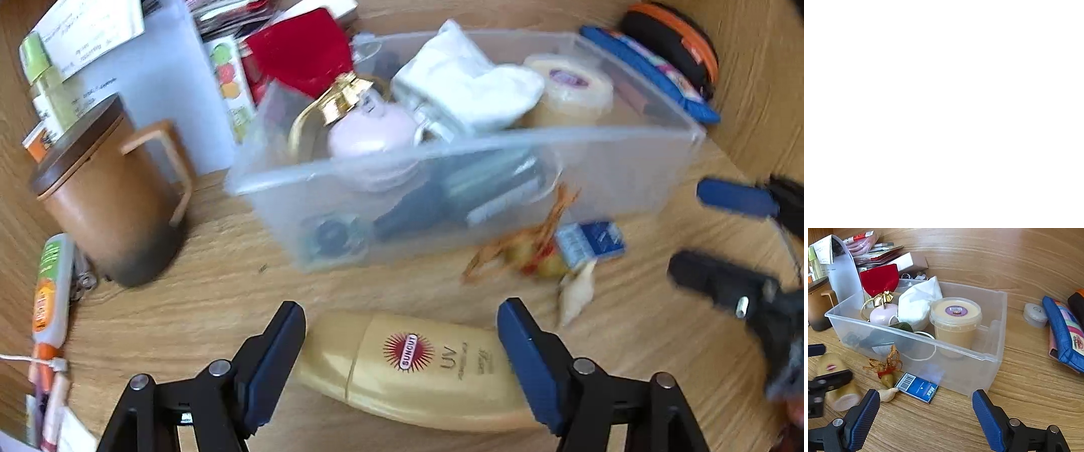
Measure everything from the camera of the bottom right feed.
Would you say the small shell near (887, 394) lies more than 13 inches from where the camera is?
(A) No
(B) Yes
A

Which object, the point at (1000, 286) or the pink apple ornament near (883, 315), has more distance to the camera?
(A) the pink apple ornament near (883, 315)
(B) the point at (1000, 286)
B

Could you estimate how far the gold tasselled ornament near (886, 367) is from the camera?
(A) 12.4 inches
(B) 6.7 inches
B

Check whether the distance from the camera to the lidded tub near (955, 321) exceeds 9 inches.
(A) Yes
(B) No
B

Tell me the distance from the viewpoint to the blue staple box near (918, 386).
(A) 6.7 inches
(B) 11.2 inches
A

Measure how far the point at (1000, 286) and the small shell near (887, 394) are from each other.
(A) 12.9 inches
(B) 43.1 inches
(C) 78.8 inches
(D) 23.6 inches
A

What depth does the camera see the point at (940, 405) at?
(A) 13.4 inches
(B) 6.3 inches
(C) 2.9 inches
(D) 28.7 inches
B

